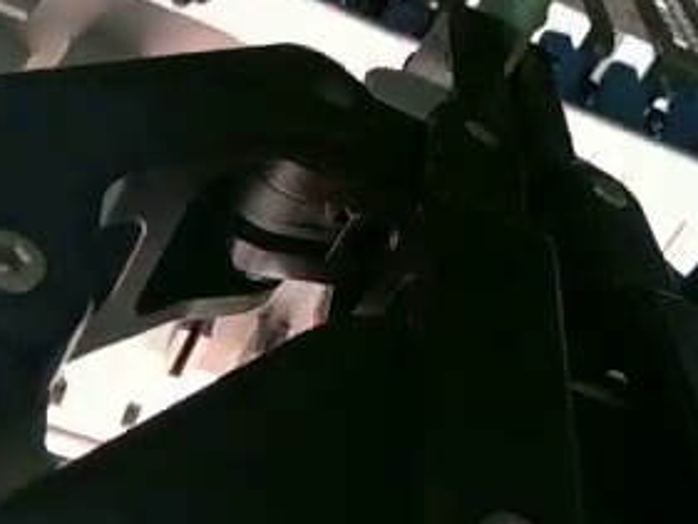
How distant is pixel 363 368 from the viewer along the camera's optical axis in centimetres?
8.7

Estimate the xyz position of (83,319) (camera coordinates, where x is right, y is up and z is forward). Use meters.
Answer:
(-0.020, -0.004, 0.077)

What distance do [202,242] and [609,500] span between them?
0.051m

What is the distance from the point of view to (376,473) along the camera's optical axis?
0.078 m

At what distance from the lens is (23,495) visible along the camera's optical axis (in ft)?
0.220

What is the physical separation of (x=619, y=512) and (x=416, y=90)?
0.070 m

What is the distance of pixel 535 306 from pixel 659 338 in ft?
0.045

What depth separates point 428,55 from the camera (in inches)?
5.95

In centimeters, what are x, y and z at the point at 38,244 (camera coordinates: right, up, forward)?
(-2.4, 0.2, 8.0)

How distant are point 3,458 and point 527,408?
40 mm

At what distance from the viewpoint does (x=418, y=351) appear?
0.276 ft

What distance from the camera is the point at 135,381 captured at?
0.534 m

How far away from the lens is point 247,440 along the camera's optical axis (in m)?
0.076

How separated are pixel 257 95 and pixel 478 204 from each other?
0.090 ft

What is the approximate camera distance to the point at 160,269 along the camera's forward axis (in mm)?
107

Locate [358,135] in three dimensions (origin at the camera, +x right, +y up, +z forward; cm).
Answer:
(0.1, 1.5, 11.3)

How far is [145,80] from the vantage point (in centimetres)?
10.2
